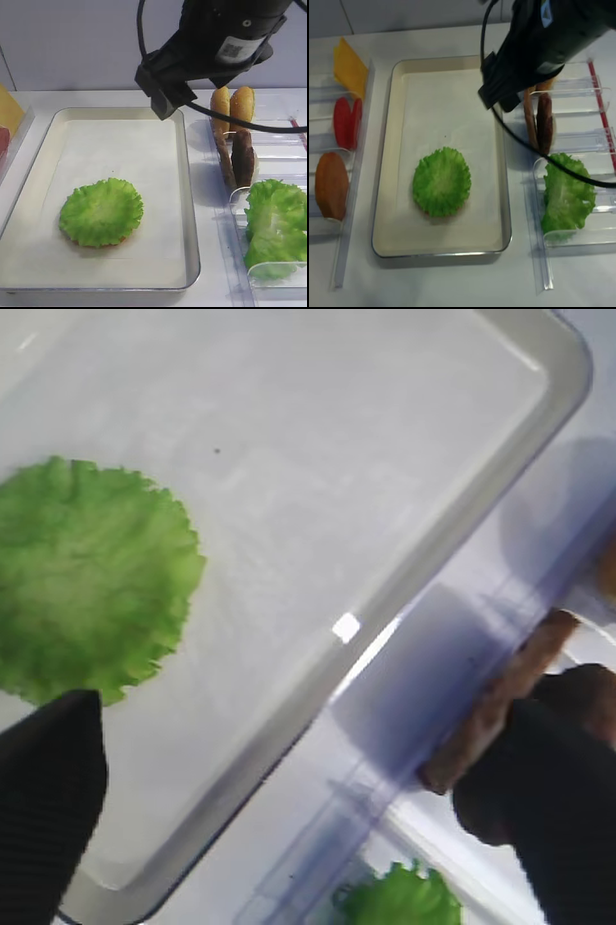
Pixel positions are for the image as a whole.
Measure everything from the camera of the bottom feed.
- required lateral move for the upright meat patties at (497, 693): right
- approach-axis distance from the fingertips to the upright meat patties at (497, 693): 9.8 cm
